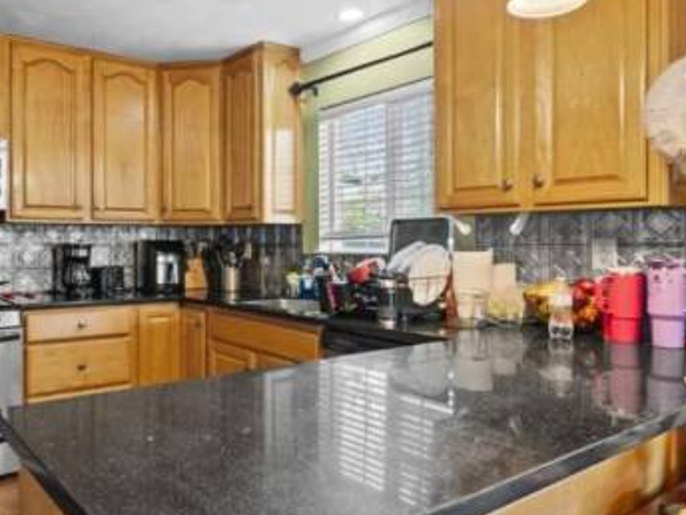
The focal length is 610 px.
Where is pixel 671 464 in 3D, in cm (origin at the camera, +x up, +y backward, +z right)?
(-39, -134, 60)

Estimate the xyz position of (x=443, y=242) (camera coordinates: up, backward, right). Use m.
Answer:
(0.08, -2.86, 0.41)

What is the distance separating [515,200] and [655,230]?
1.50 ft

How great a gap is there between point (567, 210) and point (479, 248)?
2.00 ft

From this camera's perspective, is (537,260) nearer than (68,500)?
No

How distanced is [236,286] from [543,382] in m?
2.59

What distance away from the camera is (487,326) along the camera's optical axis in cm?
234

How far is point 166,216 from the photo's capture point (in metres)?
3.73

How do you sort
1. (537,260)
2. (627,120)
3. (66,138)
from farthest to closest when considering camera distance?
(66,138)
(537,260)
(627,120)

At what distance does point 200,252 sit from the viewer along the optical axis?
3.86 m

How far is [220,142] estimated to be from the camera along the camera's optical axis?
3.69m

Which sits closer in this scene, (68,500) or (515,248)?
(68,500)

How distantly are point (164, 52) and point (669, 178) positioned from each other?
2.72 m

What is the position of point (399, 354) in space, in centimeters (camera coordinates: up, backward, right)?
(-25, -171, 13)

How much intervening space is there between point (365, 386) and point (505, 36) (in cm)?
152

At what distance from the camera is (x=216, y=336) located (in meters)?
3.27

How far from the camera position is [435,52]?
8.19 feet

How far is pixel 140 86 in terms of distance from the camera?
3.58m

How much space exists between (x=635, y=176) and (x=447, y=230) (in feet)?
3.11

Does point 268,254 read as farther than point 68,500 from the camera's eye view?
Yes

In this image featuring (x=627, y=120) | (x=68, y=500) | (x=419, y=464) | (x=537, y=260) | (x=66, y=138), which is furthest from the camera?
(x=66, y=138)

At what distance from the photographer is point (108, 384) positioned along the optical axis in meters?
3.24

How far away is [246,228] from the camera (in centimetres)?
399
